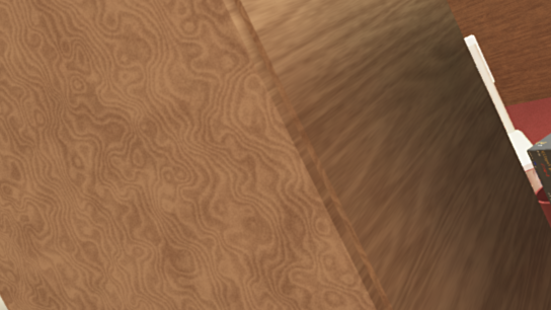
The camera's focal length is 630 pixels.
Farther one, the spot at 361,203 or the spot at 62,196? Probably the spot at 62,196.
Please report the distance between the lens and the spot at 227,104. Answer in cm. The camera is 32.3 cm from the spot at 227,104.
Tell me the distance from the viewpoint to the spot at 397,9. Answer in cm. Roughly 47.3 cm.
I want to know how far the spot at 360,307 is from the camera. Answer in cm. Maybe 33.2 cm.
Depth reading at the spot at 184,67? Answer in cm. Close to 32.7 cm.
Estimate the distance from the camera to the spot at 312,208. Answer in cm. About 32.3 cm from the camera.
